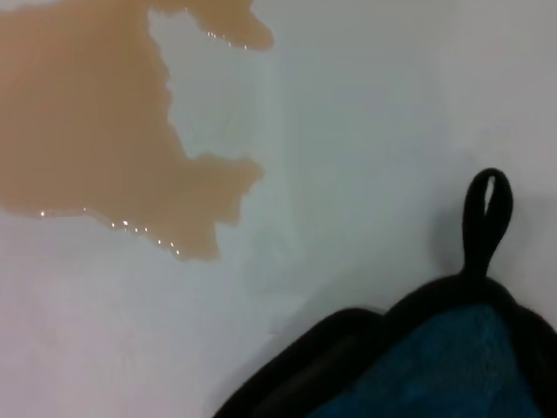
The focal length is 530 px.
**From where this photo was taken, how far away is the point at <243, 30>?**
Its depth is about 205 millimeters.

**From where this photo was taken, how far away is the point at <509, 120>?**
Its depth is about 200 millimeters.

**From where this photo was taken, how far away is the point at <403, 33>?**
Its depth is about 205 millimeters.

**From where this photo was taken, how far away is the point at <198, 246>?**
Its depth is about 195 millimeters.

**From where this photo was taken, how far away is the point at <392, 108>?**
Its depth is about 201 millimeters.

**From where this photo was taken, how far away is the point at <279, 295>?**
Its depth is about 191 millimeters.

